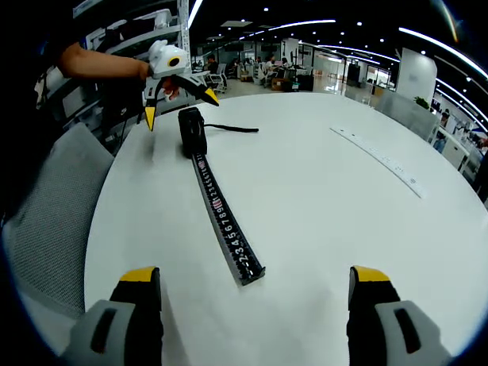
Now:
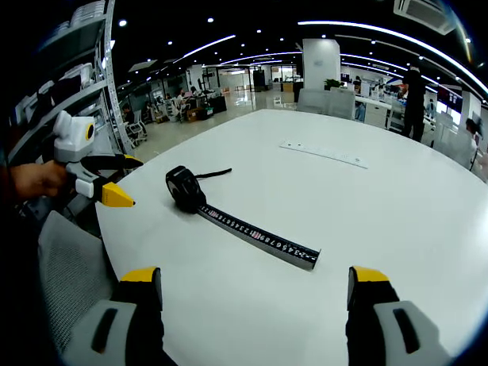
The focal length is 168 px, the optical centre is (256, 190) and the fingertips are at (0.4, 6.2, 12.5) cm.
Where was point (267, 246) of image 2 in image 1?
[217, 223]
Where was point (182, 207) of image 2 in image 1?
[184, 149]
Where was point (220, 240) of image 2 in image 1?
[187, 193]
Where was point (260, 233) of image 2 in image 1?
[222, 204]
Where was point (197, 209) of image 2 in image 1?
[191, 155]
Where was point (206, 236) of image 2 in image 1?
[180, 183]
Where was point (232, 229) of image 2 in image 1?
[203, 187]
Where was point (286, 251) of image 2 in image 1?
[230, 242]
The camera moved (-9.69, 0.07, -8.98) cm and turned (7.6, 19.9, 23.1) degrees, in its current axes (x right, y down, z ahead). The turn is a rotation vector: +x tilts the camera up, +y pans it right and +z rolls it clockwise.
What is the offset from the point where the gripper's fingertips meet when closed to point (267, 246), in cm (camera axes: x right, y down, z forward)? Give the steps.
In image 1: (217, 223)
Lens distortion: small
Corrected for the turn = (217, 223) rotated by (-7.6, -19.9, -23.1) degrees = (171, 282)
Shift in x = 171 - 267 = -96 px
Pixels from centre = 171 - 256 = -85 px
Depth = (focal length * move right - pixels from centre * move ahead) / shift = (168 * (-9.69) - (-85) * (-8.98)) / (-96) = (-1627.92 - 763.3) / (-96) = -2391.22 / (-96) = 24.9 cm
Right of the camera ≈ 1.8 cm
Down from the camera ≈ 8.6 cm
From the fingertips = (right, down, depth) - fingertips = (1.8, 8.6, 24.9) - (0.4, 6.2, 12.5) = (1.4, 2.4, 12.4) cm
Between the fingers? no
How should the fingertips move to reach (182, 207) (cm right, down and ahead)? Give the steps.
In image 1: (184, 149)
Lens distortion: small
Corrected for the turn = (184, 149) rotated by (-7.6, -19.9, -23.1) degrees = (93, 217)
Shift in x = 93 - 182 = -89 px
Pixels from centre = 93 - 256 = -163 px
Depth = (focal length * move right - pixels from centre * move ahead) / shift = (168 * (-9.69) - (-163) * (-8.98)) / (-89) = (-1627.92 - 1463.74) / (-89) = -3091.66 / (-89) = 34.7 cm
Right of the camera ≈ -16.3 cm
Down from the camera ≈ 3.7 cm
From the fingertips = (right, down, depth) - fingertips = (-16.3, 3.7, 34.7) - (0.4, 6.2, 12.5) = (-16.7, -2.5, 22.2) cm
Between the fingers? no
